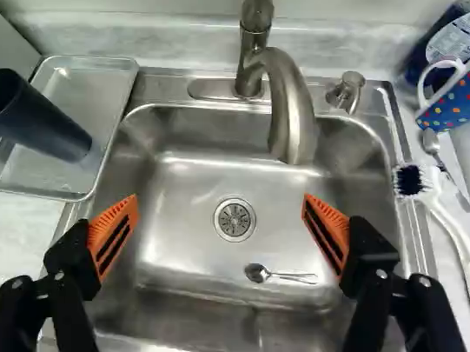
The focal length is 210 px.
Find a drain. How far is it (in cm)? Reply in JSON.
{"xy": [235, 218], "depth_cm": 56.9}
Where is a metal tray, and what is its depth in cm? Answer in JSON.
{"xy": [87, 93], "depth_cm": 47.4}
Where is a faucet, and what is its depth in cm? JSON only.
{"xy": [290, 109], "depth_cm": 20.5}
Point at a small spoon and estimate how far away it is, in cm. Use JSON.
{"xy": [280, 275], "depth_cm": 50.0}
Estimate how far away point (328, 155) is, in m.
0.513
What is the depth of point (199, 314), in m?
0.416
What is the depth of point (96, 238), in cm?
12.5
